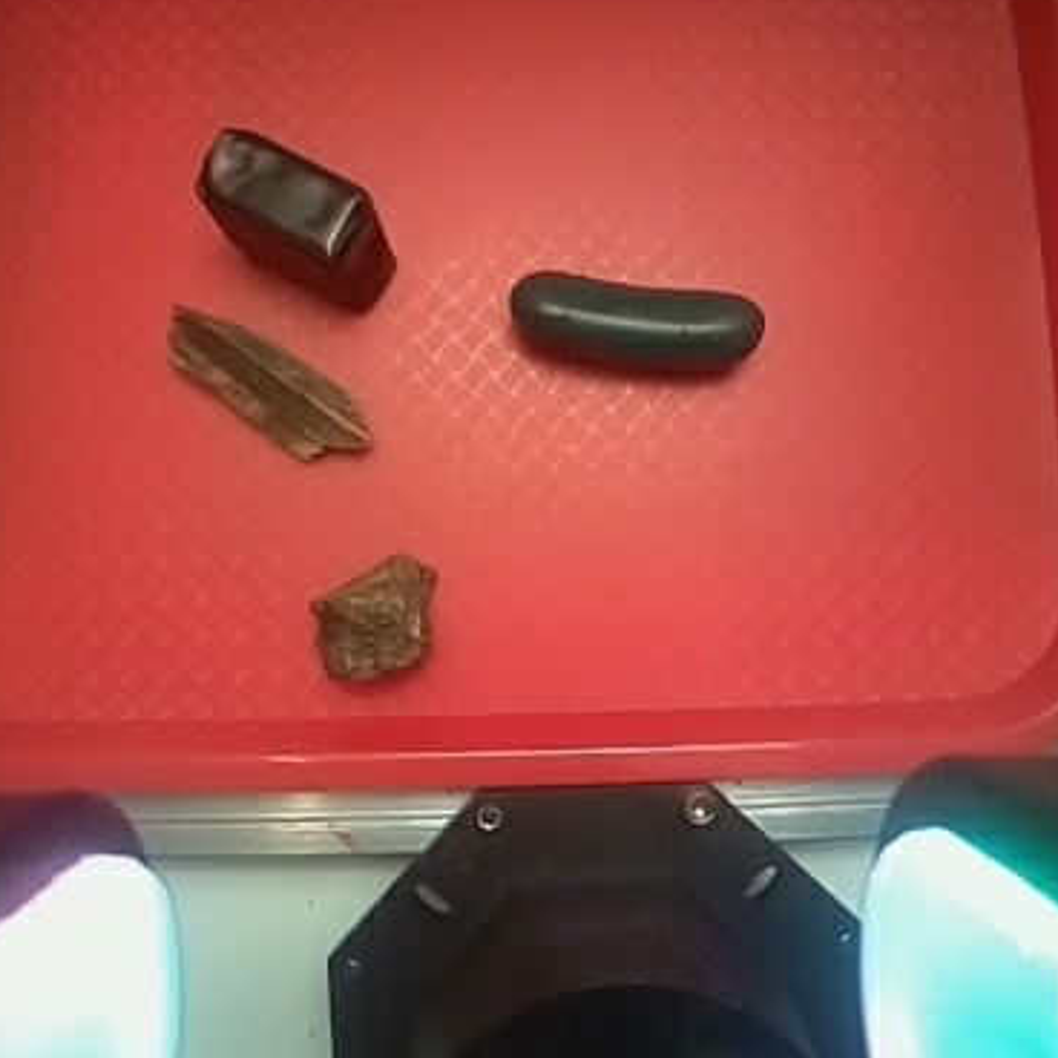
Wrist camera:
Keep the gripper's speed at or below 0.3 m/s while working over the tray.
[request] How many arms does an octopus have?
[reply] Eight arms.
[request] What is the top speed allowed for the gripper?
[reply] The gripper may move at up to 0.3 m/s.
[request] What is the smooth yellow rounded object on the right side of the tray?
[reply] It's dark green, not yellow; exact identity unclear.
[request] Looking at the lumpy brown rock at 378,619, how wide is it (mm)? Answer in JSON.
[reply] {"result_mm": 37}
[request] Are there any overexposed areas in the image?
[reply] Yes, the bottom left and right corners.
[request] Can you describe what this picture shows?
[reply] A red textured tray holds a dark shiny block, a smooth dark green rounded object, a splintered brown piece and a rough brown lump, with black gripper parts at the bottom edge.
